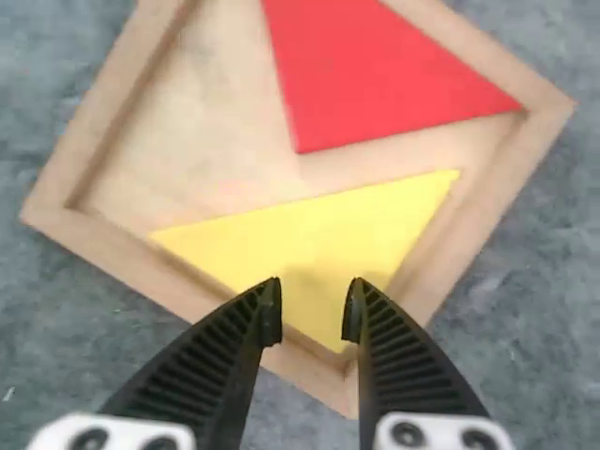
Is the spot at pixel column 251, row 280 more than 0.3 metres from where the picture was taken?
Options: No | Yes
No
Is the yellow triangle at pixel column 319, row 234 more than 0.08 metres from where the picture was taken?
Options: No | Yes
Yes
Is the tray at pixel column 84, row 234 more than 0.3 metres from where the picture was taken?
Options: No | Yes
No
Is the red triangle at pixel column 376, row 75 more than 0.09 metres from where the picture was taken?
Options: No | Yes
Yes
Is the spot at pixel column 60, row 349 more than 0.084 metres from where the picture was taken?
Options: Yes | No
Yes
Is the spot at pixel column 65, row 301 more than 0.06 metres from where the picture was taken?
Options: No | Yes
Yes
